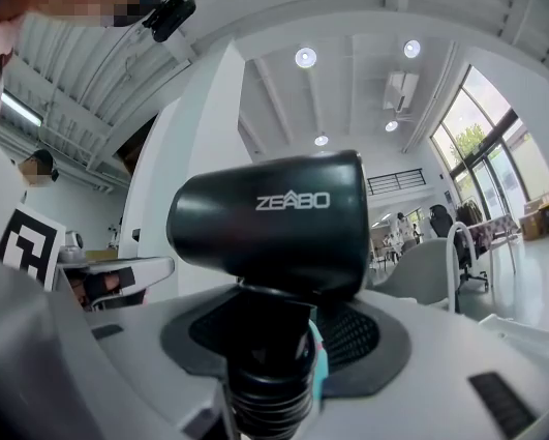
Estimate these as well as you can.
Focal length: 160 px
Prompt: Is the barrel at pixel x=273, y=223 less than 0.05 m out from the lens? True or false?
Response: false

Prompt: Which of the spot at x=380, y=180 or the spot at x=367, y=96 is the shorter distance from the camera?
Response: spot at x=367, y=96

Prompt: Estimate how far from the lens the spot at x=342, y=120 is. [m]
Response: 4.61

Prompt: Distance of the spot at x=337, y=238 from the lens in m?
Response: 0.07

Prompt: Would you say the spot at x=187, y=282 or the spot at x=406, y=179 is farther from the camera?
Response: spot at x=406, y=179

